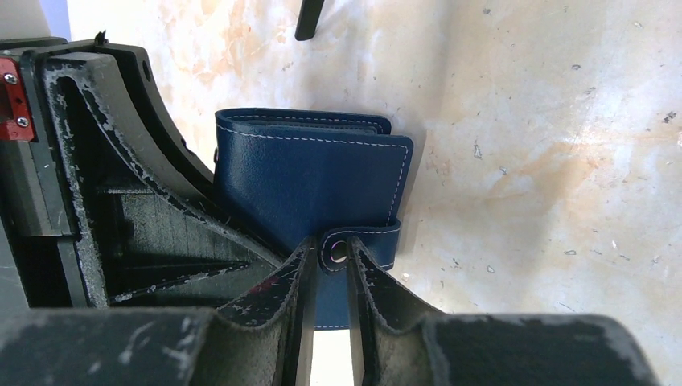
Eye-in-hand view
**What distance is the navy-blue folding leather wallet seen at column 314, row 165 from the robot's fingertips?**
Right now, the navy-blue folding leather wallet is 1.5 in from the gripper tips.

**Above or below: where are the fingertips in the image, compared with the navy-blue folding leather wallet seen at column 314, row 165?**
The fingertips appear below the navy-blue folding leather wallet seen at column 314, row 165 in the image.

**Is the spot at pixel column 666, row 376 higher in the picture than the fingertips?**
No.

